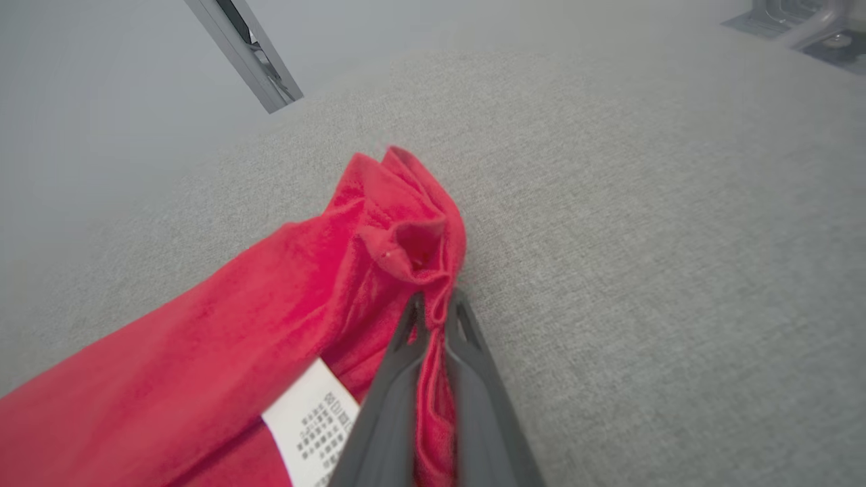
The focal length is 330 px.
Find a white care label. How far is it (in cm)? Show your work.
Position in the image: (314, 420)
Edge pixels: (283, 460), (349, 394)
Apparent size = sqrt((349 - 283)^2 + (460 - 394)^2) = 93 px
Actual size ≈ 2.6 cm
Depth = focal length * actual size / apparent size = 330 * 2.6 / 93 = 9.2 cm
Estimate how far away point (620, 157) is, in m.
0.145
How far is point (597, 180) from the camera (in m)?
0.141
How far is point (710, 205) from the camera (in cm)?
12.2
